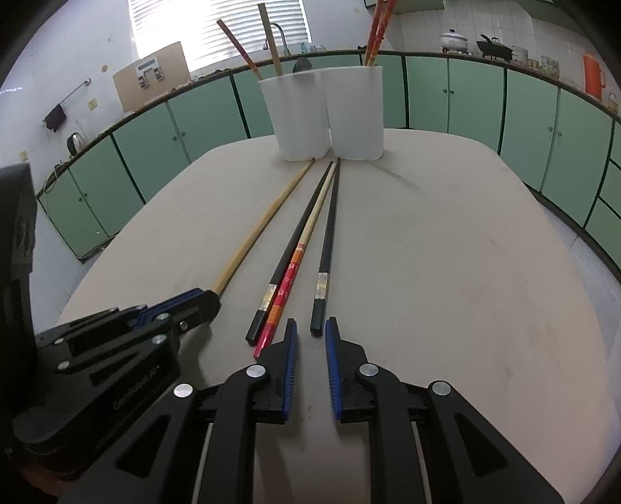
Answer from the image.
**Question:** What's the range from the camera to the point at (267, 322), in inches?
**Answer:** 5.2 inches.

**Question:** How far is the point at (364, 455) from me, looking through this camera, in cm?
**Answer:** 7.8 centimeters.

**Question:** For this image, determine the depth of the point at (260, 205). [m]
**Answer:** 0.234 meters.

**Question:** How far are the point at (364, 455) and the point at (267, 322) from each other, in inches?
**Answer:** 3.5 inches.

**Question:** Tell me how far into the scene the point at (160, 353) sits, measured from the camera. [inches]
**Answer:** 3.1 inches.

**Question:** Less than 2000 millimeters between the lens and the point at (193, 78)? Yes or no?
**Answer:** Yes.

